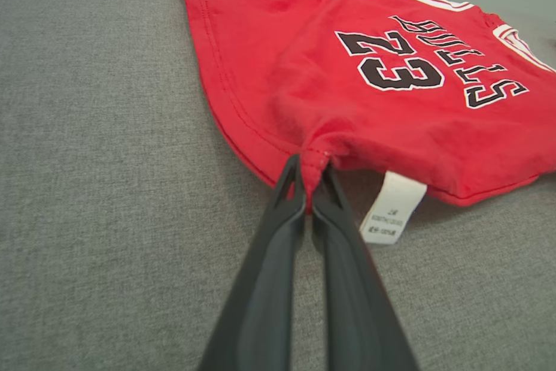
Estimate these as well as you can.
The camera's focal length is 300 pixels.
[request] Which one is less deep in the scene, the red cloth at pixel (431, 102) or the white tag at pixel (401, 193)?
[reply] the white tag
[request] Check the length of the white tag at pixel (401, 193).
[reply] 4.0cm
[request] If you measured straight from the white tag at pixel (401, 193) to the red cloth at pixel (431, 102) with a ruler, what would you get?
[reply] 10.8cm
